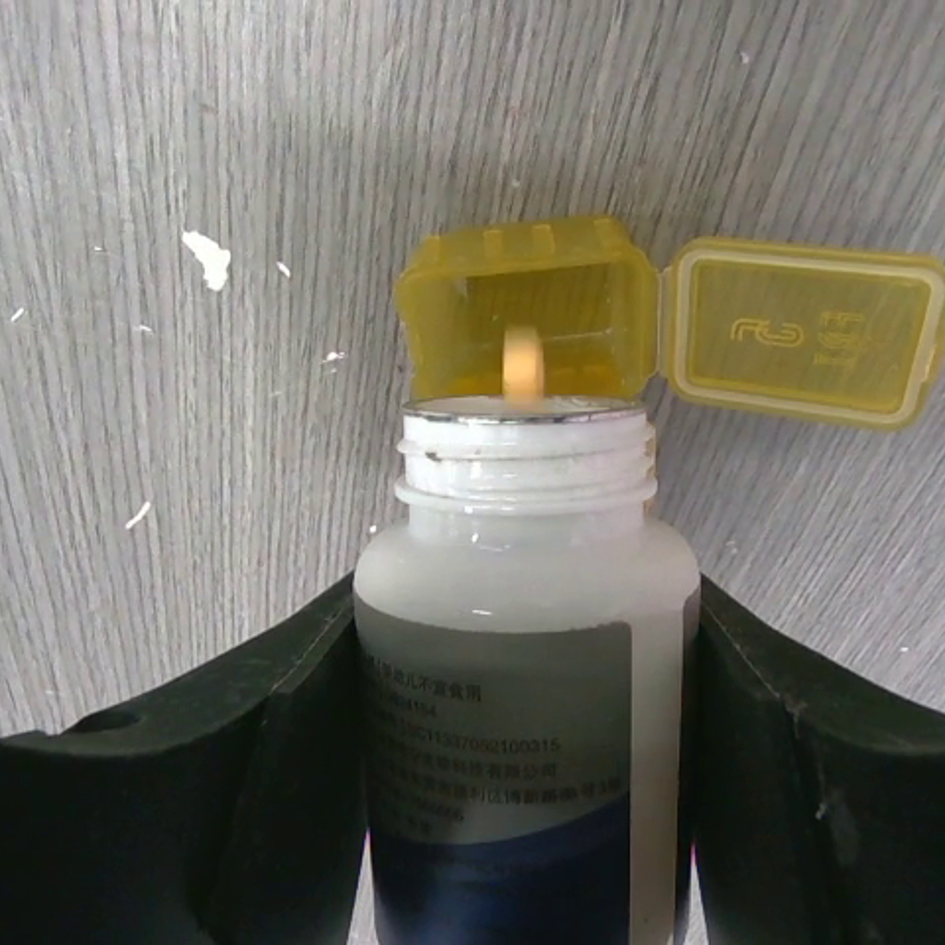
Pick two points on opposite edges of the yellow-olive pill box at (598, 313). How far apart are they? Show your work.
Physical size ≈ 8.2 cm
Endpoints: (395, 300), (944, 336)
Apparent size = √((944 - 395)² + (336 - 300)²) = 550 px
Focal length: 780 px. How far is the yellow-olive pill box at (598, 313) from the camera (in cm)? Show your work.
Distance = focal length × physical size / apparent size = 780 × 8.2 / 550 = 11.6 cm
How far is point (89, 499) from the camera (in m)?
0.17
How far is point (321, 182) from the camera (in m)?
0.13
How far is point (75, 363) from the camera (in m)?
0.14
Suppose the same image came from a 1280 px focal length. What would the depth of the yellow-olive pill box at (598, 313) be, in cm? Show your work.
Distance = focal length × physical size / apparent size = 1280 × 8.2 / 550 = 19.1 cm
